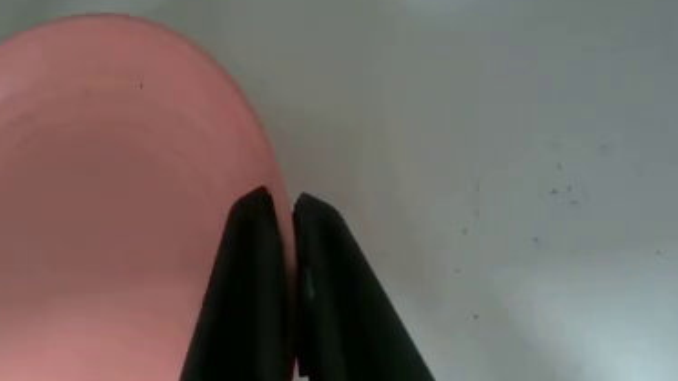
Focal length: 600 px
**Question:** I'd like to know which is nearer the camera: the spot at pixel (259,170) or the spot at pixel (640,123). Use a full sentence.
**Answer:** When the spot at pixel (259,170) and the spot at pixel (640,123) are compared by distance to the camera, the closer is the spot at pixel (259,170).

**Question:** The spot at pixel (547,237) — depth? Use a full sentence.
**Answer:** From the viewpoint of this photo, the spot at pixel (547,237) is 140 millimetres away.

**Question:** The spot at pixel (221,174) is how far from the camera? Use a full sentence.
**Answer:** The spot at pixel (221,174) lies at roughly 133 millimetres from the camera.

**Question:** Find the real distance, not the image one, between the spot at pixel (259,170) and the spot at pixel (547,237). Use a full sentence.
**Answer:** The estimated distance from the spot at pixel (547,237) to the spot at pixel (259,170) is 66 millimetres.

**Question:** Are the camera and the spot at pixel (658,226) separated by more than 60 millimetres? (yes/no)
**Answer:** yes

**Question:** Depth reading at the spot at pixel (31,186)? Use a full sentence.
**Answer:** From the viewpoint of this photo, the spot at pixel (31,186) is 155 millimetres away.

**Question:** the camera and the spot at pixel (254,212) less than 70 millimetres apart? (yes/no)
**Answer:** no

